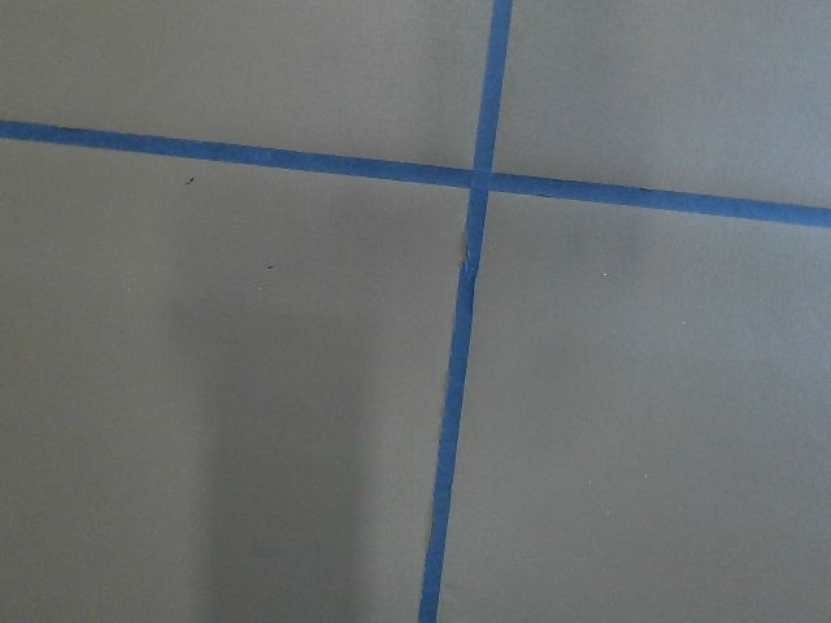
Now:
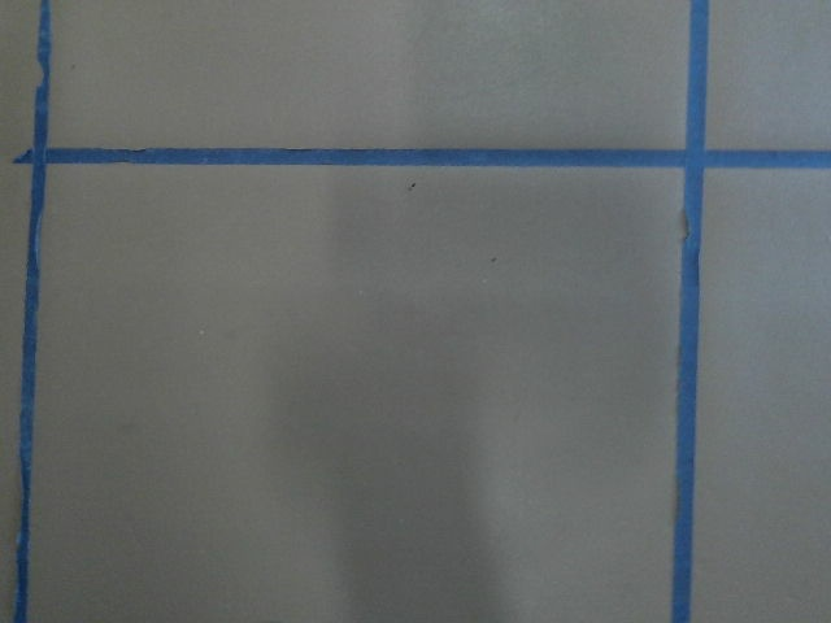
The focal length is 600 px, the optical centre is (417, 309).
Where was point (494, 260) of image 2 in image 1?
[269, 265]
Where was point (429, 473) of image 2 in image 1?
[186, 482]
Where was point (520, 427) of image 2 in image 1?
[282, 441]
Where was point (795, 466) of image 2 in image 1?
[549, 499]
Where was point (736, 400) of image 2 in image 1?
[499, 429]
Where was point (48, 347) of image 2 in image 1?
out of view
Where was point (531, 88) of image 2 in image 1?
[321, 87]
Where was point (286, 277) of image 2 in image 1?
[46, 263]
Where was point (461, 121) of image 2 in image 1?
[245, 113]
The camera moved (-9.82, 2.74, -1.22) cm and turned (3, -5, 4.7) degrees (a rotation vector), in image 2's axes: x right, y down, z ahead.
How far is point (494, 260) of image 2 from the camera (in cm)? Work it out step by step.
Match in image 1: (269, 265)
Lens distortion: small
Without the rotation = (269, 265) rotated by (-3, 5, -4.7) degrees = (322, 307)
Disparity in x = 322 − 494 = -172 px
Pixels from centre = 322 − 417 = -95 px
Depth = (focal length × move right − pixels from centre × move ahead) / disparity = (600 × (-9.82) − (-95) × (-1.22)) / (-172) = (-5892 − 115.9) / (-172) = -6007.9 / (-172) = 34.9 cm
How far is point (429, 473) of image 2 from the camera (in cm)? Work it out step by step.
Match in image 1: (186, 482)
Lens distortion: small
Without the rotation = (186, 482) rotated by (-3, 5, -4.7) degrees = (257, 527)
Disparity in x = 257 − 429 = -172 px
Pixels from centre = 257 − 417 = -160 px
Depth = (focal length × move right − pixels from centre × move ahead) / disparity = (600 × (-9.82) − (-160) × (-1.22)) / (-172) = (-5892 − 195.2) / (-172) = -6087.2 / (-172) = 35.4 cm
